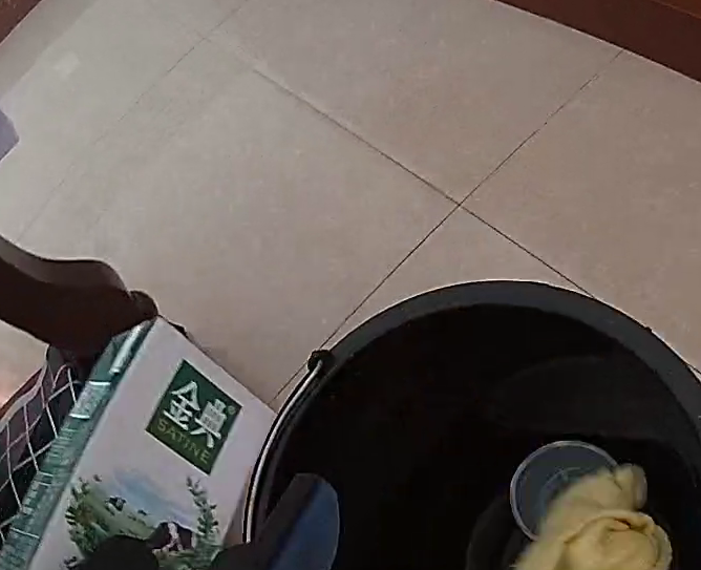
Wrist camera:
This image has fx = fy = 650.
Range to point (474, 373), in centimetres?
The camera is 38 cm from point (474, 373).
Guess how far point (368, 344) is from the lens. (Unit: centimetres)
Roughly 34 cm.
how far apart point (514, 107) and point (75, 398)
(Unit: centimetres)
Close to 58 cm.
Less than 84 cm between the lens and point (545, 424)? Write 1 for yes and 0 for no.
1
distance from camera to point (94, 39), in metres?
Depth: 1.59 m.
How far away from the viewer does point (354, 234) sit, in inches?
I'd estimate 29 in.
